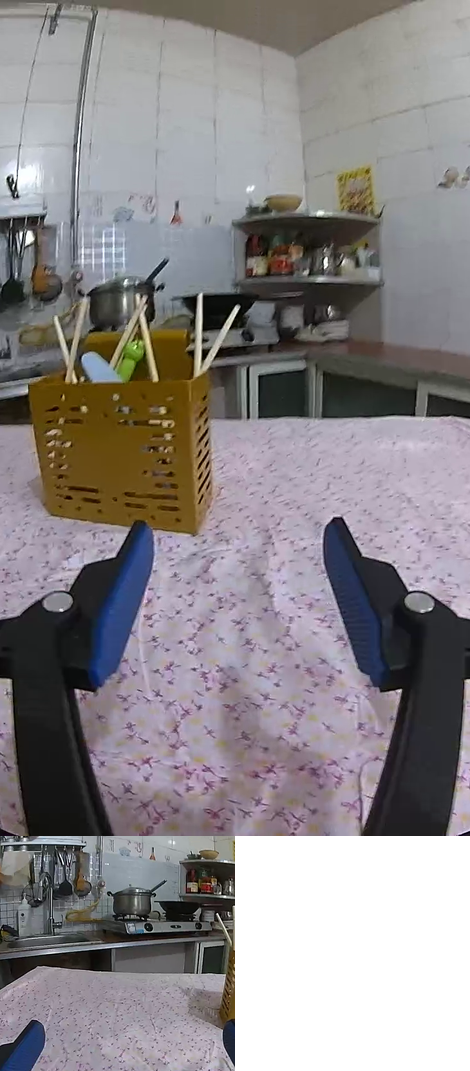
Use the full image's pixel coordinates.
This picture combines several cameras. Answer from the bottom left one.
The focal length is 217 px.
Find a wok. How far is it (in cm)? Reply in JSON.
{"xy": [178, 906], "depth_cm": 146.6}
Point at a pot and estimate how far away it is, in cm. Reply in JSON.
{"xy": [132, 901], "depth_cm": 127.3}
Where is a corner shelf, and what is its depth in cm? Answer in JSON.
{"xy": [218, 879], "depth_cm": 186.0}
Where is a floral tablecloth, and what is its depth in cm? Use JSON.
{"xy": [132, 1054], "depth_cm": 26.8}
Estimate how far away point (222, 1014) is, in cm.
36.0
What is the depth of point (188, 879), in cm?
188.9
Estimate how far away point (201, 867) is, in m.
1.824
